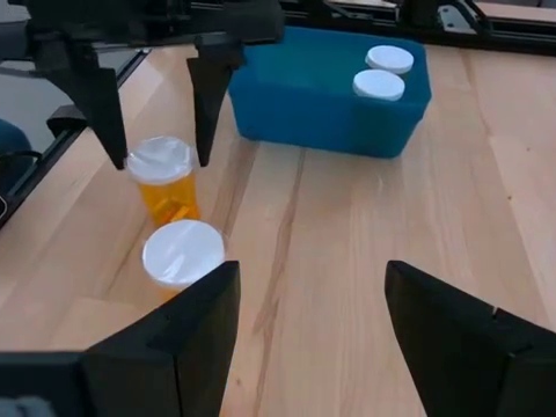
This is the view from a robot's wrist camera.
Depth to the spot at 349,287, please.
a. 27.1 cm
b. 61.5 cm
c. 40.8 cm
a
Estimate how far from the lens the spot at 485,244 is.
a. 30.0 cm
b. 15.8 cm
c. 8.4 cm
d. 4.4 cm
a
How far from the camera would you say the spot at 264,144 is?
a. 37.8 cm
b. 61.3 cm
a
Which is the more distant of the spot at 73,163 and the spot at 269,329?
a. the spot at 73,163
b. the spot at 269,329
a
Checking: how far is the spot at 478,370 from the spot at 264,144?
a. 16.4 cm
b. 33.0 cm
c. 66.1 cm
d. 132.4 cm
b
